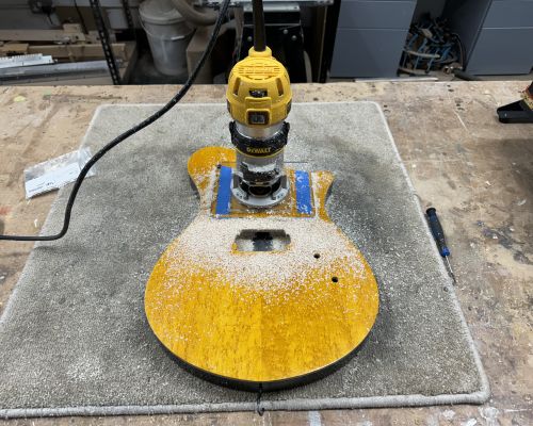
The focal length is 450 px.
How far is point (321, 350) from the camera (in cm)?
57.9
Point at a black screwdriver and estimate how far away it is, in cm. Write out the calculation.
Pixel: (439, 236)
Endpoints: (430, 208), (454, 281)
Span in the image = sqrt((454 - 430)^2 + (281 - 208)^2) = 77 px
Actual span ≈ 13.2 cm
Depth = focal length * actual span / span in the image = 450 * 13.2 / 77 = 77.1 cm
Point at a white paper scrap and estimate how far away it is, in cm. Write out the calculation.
Pixel: (52, 180)
Endpoints: (26, 192), (79, 168)
Span in the image = sqrt((79 - 26)^2 + (192 - 168)^2) = 58 px
Actual span ≈ 11.1 cm
Depth = focal length * actual span / span in the image = 450 * 11.1 / 58 = 86.1 cm
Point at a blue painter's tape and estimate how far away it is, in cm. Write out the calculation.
Pixel: (224, 191)
Endpoints: (222, 213), (226, 167)
Span in the image = sqrt((226 - 222)^2 + (213 - 167)^2) = 46 px
Actual span ≈ 7.9 cm
Depth = focal length * actual span / span in the image = 450 * 7.9 / 46 = 77.3 cm
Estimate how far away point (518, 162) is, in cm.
89.7
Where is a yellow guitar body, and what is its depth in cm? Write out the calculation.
Pixel: (260, 290)
Endpoints: (164, 254), (369, 330)
Span in the image = sqrt((369 - 164)^2 + (330 - 254)^2) = 219 px
Actual span ≈ 30.6 cm
Depth = focal length * actual span / span in the image = 450 * 30.6 / 219 = 62.9 cm
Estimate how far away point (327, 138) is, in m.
0.968
